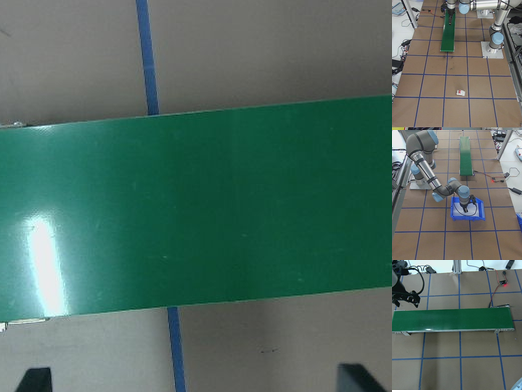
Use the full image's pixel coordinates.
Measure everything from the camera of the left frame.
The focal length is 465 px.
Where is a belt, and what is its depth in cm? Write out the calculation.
Position in the image: (181, 228)
Edges: (177, 115), (192, 304)
Apparent size = √((192 - 177)² + (304 - 115)²) = 190 px
Real size ≈ 15.0 cm
Distance = focal length · real size / apparent size = 465 · 15.0 / 190 = 36.7 cm
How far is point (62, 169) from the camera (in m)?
0.362
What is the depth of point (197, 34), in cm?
42.0
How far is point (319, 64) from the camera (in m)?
0.423
